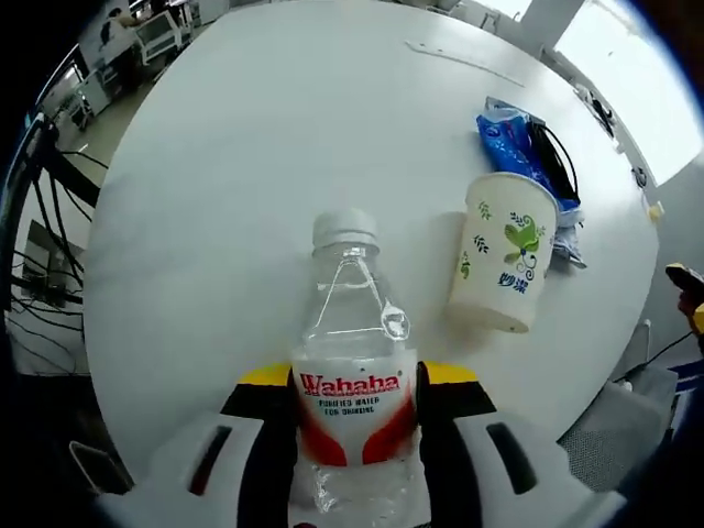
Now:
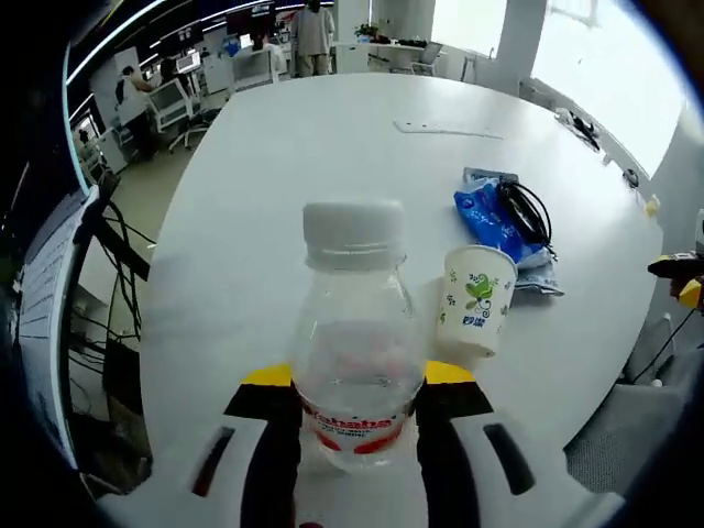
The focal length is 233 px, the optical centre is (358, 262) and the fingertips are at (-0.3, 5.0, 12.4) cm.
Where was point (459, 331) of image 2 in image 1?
[489, 294]
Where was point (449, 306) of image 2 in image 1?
[477, 253]
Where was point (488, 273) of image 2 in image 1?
[535, 216]
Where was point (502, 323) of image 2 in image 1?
[542, 291]
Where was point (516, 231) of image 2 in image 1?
[545, 179]
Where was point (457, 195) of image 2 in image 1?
[480, 119]
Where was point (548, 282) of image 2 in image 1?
[572, 248]
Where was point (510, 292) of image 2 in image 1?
[551, 249]
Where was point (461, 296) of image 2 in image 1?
[497, 242]
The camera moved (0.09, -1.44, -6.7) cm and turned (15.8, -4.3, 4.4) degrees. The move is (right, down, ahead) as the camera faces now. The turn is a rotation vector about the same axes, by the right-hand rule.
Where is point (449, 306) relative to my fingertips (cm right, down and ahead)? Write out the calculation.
Match in image 1: (477, 253)
Lens distortion: small
With the camera's turn undone = (477, 253) rotated by (-15.8, 4.3, -4.4) degrees = (505, 309)
Disparity in x = 505 - 449 = 56 px
Pixels from centre = 505 - 358 = 147 px
Depth = (focal length * move right - pixels from centre * move ahead) / disparity = (233 * 0.09 - 147 * (-6.7)) / 56 = (20.97 - (-984.9)) / 56 = 1005.87 / 56 = 18.0 cm
Right of the camera: about 7.5 cm
Down from the camera: about 3.7 cm
Offset = (right, down, depth) - fingertips = (7.5, 3.7, 18.0) - (-0.3, 5.0, 12.4) = (7.8, -1.3, 5.6) cm
Between the fingers? no
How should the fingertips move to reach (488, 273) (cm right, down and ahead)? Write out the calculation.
Match in image 1: (535, 216)
Lens distortion: too large to triangulate
Depth by eye: about 16.4 cm
Right of the camera: about 10.3 cm
Down from the camera: about 0.9 cm
Offset = (right, down, depth) - fingertips = (10.3, 0.9, 16.4) - (-0.3, 5.0, 12.4) = (10.6, -4.1, 4.0) cm
Between the fingers? no
